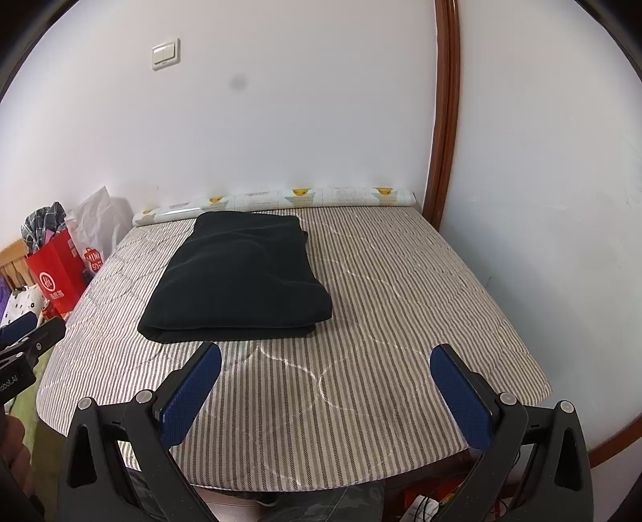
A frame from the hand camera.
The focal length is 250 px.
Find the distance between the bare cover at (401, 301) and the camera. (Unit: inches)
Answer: About 14.9 inches.
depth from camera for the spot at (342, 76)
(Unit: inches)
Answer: About 19.1 inches.
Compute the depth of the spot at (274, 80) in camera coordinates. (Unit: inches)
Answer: About 18.8 inches.
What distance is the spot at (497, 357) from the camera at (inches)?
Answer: About 11.2 inches.
